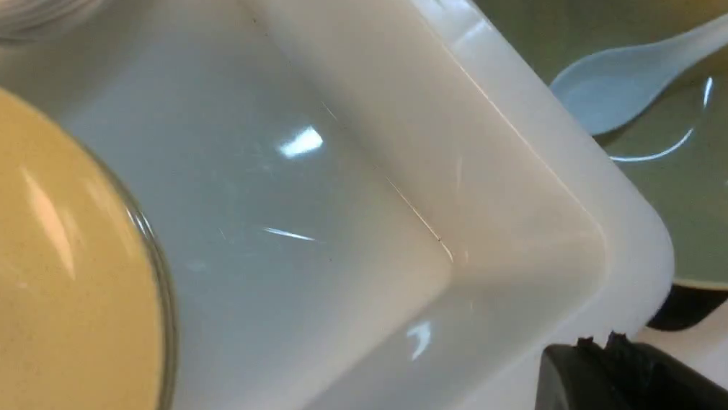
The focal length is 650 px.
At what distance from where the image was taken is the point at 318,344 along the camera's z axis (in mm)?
339

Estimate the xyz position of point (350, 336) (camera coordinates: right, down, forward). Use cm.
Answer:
(-0.7, 6.9, 34.0)

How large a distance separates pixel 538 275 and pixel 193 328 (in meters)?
0.180

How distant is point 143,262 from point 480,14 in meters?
0.146

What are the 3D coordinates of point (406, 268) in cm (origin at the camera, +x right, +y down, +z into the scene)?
(2.3, 3.4, 34.8)

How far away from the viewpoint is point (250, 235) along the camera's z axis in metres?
0.346

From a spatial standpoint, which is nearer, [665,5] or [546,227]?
[546,227]

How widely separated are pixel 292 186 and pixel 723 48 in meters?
0.245

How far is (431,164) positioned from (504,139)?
0.067 meters

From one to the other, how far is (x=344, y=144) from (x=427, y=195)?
0.060 meters

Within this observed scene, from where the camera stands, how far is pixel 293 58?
357mm

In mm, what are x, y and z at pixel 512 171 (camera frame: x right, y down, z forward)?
(54, -12, 239)

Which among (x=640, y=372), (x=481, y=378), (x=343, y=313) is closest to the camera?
(x=640, y=372)

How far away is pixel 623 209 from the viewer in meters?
0.217

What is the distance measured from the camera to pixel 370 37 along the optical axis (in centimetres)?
26.4

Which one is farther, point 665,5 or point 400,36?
point 665,5

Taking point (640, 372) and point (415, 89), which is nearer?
point (640, 372)

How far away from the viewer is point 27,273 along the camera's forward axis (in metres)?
0.295

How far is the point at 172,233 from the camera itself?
344 mm

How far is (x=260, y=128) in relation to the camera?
1.166 ft

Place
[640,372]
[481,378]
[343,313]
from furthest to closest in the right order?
[343,313]
[481,378]
[640,372]

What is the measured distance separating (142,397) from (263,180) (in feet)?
0.497

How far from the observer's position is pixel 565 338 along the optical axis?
208mm
